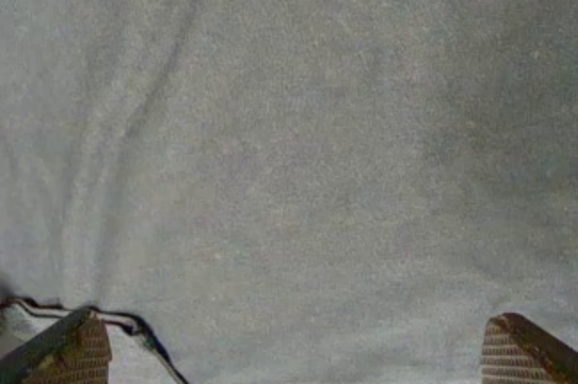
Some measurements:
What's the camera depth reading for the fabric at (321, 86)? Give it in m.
I'd say 0.233 metres.
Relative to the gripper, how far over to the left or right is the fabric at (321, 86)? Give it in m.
Just about 0.010 metres right.
